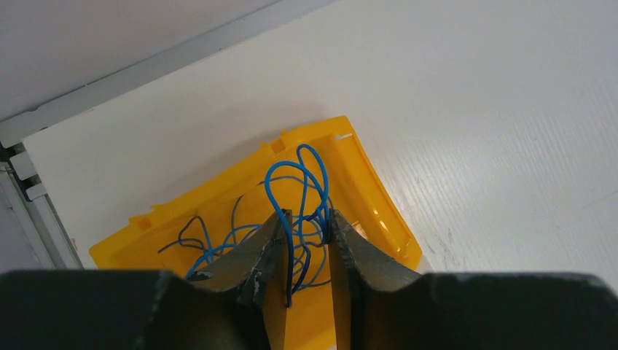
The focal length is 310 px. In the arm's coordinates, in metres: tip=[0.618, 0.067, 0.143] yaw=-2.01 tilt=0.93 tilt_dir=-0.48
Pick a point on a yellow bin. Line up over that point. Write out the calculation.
Yellow bin: pixel (125, 251)
Going straight down, the gripper lands at: (303, 210)
Error right in the image ≈ -0.106 m
Error up in the image ≈ -0.021 m
Image right, in the arm's axes = (cos(yaw), sin(yaw)) = (cos(-2.01), sin(-2.01)) = (-0.425, -0.905)
Image up, in the arm's axes = (-sin(yaw), cos(yaw)) = (0.905, -0.425)
Move = error right · image right + error up · image up = -0.106 · (-0.425, -0.905) + (-0.021) · (0.905, -0.425) = (0.026, 0.105) m
New position = tip + move = (0.618, 0.067) + (0.026, 0.105) = (0.644, 0.172) m
Distance to move = √(0.026² + 0.105²) = 0.108 m
Lined up before moving (within 0.02 m)? 0.108 ≥ 0.02, so no
